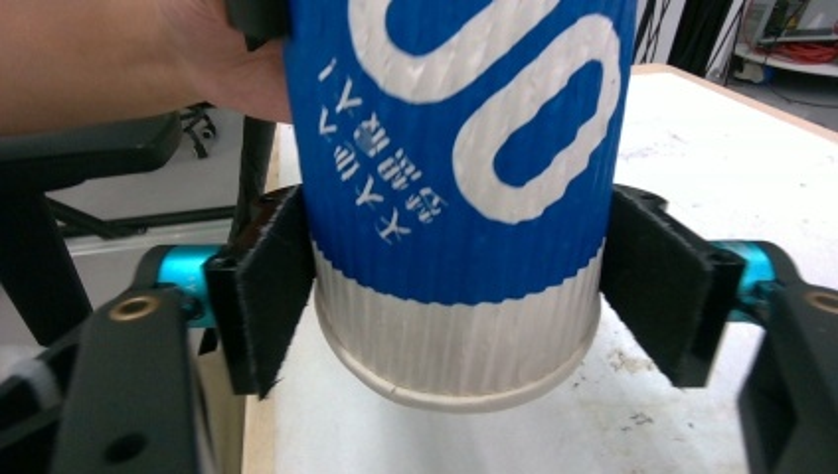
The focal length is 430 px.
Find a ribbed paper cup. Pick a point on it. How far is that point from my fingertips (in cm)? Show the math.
Where the fingertips would meet: pixel (452, 269), depth ~ 11.2 cm
Ribbed paper cup: pixel (457, 97), depth ~ 6.6 cm
Ahead = object depth - fingertip depth = 6.6 - 11.2 = -4.6 cm
Right of the fingertips ~ -0.3 cm
Down from the fingertips ~ -3.0 cm
Distance = sqrt(ahead**2 + right**2 + down**2) = sqrt((-4.6)**2 + (-0.3)**2 + (-3.0)**2) = 5.5 cm
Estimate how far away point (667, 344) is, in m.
0.082
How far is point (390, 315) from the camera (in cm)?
8.7
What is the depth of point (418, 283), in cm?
8.1
